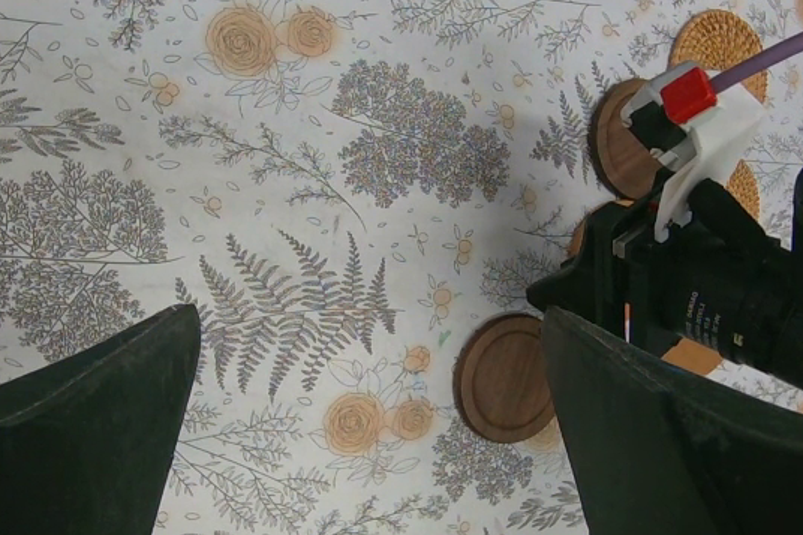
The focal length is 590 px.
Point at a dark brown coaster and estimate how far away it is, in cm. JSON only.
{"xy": [625, 167], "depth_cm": 43.0}
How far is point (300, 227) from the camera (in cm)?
35.0
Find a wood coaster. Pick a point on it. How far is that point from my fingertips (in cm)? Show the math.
Where the fingertips would meet: pixel (370, 322), depth: about 14.9 cm
Wood coaster: pixel (502, 394), depth: about 40.2 cm
Forward = object depth - fingertip depth = 40.2 - 14.9 = 25.3 cm
Right of the fingertips: about 8.8 cm
Down from the fingertips: about 8.0 cm
Distance = sqrt(forward^2 + right^2 + down^2) = sqrt(25.3^2 + 8.8^2 + 8.0^2) = 28.0 cm
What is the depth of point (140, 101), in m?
0.314
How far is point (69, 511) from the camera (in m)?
0.088
